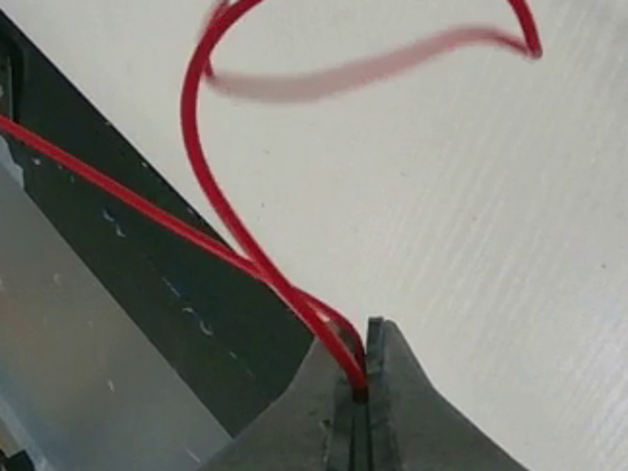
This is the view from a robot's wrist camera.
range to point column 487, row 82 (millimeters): 277
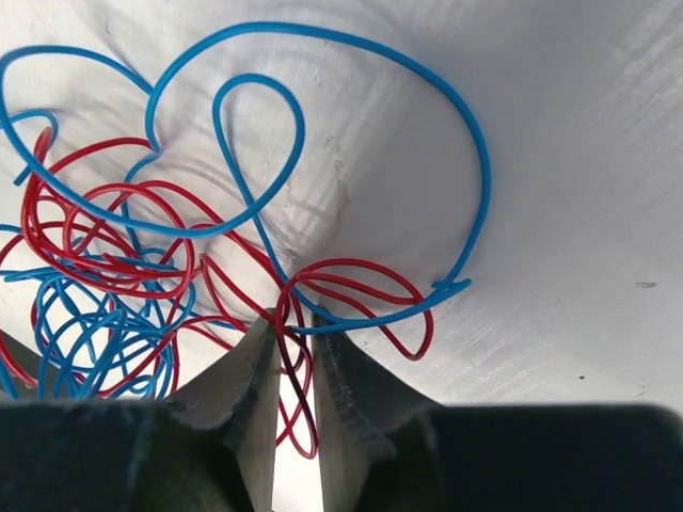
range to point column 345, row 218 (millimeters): 121
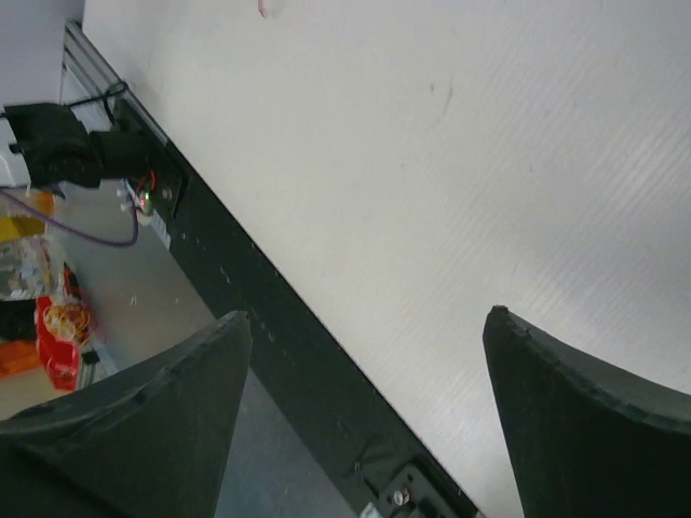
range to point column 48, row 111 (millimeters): 545
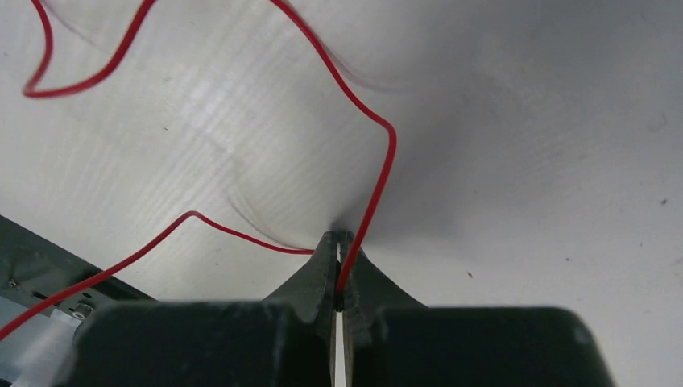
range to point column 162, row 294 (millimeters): 219
